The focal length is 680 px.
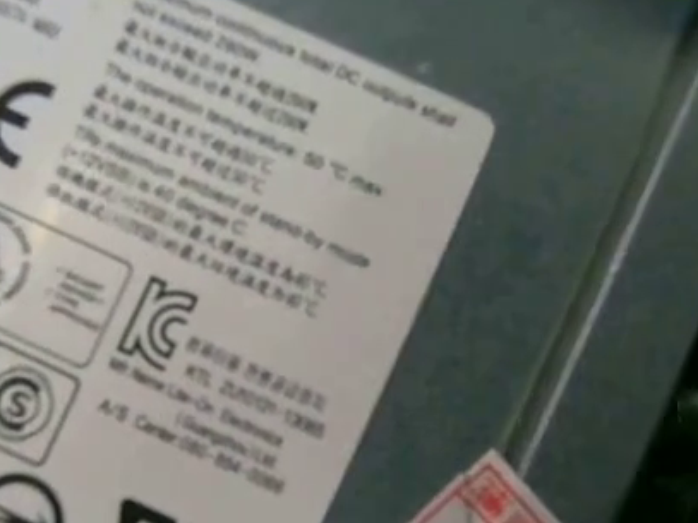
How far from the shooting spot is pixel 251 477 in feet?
0.13

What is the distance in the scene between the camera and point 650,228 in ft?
0.15

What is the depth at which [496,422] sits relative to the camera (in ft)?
0.14

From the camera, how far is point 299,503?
40mm

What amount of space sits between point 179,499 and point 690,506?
0.20 metres

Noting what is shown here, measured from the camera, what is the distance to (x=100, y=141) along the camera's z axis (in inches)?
1.64

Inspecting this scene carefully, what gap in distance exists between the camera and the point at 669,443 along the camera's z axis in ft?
0.66

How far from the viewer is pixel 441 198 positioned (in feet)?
0.14

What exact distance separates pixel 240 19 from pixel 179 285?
1.7cm

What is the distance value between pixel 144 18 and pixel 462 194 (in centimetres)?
2.3

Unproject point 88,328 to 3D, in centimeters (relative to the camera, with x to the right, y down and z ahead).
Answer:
(-1.6, 0.4, 4.0)

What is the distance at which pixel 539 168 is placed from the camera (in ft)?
0.14

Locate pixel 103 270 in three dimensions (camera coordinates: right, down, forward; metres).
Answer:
(-0.015, 0.001, 0.041)

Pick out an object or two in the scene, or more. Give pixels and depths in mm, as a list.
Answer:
- grey power-supply box (244, 237): 42 mm
